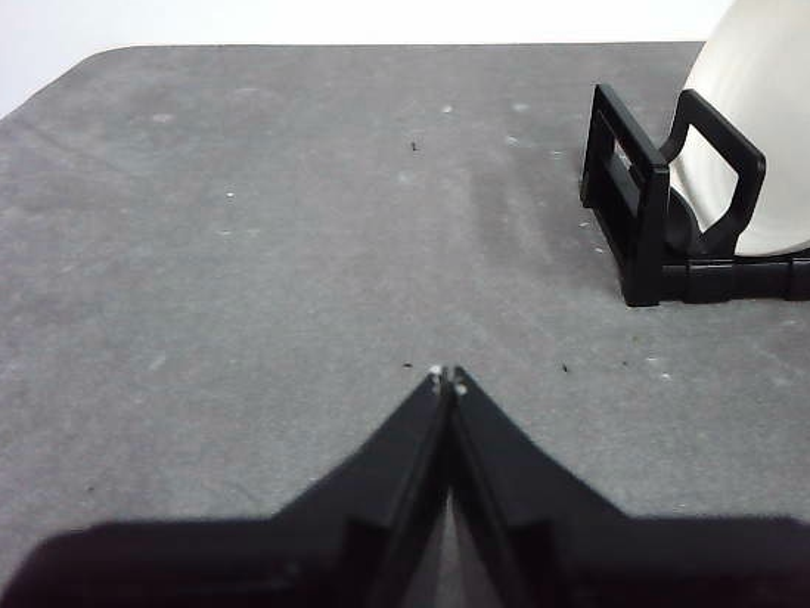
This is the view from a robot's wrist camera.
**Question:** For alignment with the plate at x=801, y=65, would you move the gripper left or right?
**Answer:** Right

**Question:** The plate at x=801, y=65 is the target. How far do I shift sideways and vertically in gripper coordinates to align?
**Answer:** Right 19.9 cm, up 3.8 cm

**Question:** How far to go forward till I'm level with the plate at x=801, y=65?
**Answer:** 29.0 cm

